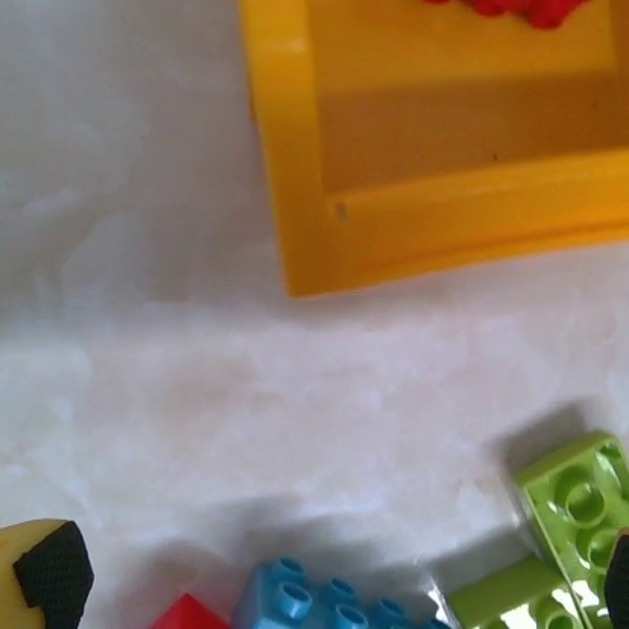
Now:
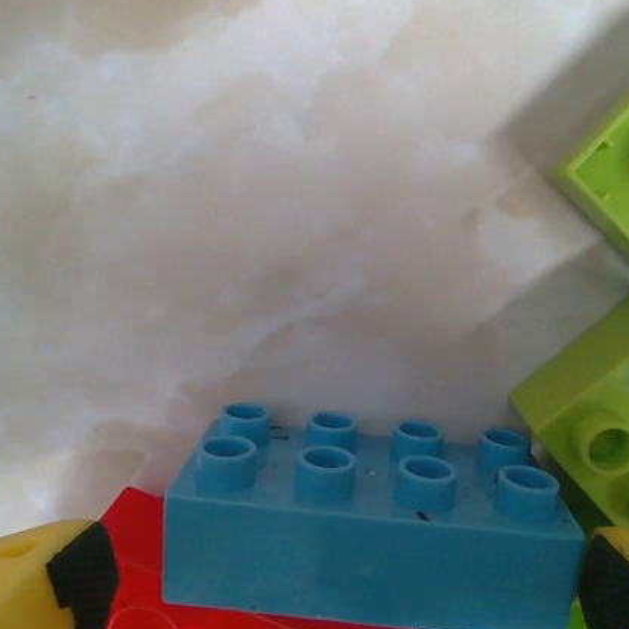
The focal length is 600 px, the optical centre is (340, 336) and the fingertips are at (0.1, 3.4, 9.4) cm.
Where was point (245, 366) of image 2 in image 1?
[295, 532]
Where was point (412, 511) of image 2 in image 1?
out of view
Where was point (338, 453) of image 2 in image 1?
[356, 613]
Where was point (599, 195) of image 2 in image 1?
[533, 501]
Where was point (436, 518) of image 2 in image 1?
out of view
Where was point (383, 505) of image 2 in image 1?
out of view
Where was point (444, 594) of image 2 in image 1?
out of view
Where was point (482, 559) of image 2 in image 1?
out of view
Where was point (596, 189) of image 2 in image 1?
[533, 497]
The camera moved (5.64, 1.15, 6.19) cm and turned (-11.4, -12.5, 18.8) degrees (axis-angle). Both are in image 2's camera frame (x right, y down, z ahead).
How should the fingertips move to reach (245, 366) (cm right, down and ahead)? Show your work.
Same point in image 1: (295, 532)
Lens distortion: small
With the camera's turn undone = (295, 532) rotated by (11.4, 12.5, -18.8) degrees = (469, 393)
Disparity in x = 469 - 245 = 224 px
Pixels from centre = 469 - 340 = 129 px
Depth = (focal length × move right - pixels from centre × move ahead) / disparity = (600 × 5.64 - 129 × 6.19) / 224 = (3384 - 798.51) / 224 = 2585.49 / 224 = 11.5 cm
Right of the camera = (x - centre x) × depth / focal length = (245 - 340) × 11.5 / 600 = -1.8 cm
Down from the camera = (y - centre y) × depth / focal length = (366 - 336) × 11.5 / 600 = 0.6 cm
Offset = (right, down, depth) - fingertips = (-1.8, 0.6, 11.5) - (0.1, 3.4, 9.4) = (-1.9, -2.8, 2.1) cm
Would the fingertips close on that exact spot? no
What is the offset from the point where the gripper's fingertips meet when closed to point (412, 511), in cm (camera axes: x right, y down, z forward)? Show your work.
Same point in image 1: out of view, so can't triangulate
Depth by eye ≈ 9.1 cm
Right of the camera = (x - centre x) × depth / focal length = (412 - 340) × 9.1 / 600 = 1.1 cm
Down from the camera = (y - centre y) × depth / focal length = (511 - 336) × 9.1 / 600 = 2.7 cm
Offset = (right, down, depth) - fingertips = (1.1, 2.7, 9.1) - (0.1, 3.4, 9.4) = (1.0, -0.7, -0.3) cm
Would the fingertips close on that exact spot? yes
